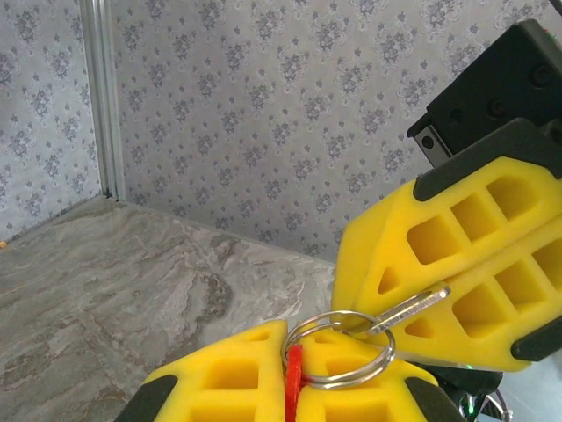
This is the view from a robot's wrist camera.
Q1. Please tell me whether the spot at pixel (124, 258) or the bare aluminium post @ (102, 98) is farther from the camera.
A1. The bare aluminium post @ (102, 98)

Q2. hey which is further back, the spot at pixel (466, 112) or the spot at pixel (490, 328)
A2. The spot at pixel (466, 112)

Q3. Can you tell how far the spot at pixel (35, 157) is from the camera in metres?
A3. 0.67 meters

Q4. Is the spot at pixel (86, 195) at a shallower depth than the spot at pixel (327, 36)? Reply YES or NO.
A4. NO

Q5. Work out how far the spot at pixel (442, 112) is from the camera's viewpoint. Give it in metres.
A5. 0.13 meters

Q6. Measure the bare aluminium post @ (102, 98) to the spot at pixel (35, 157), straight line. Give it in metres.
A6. 0.19 meters

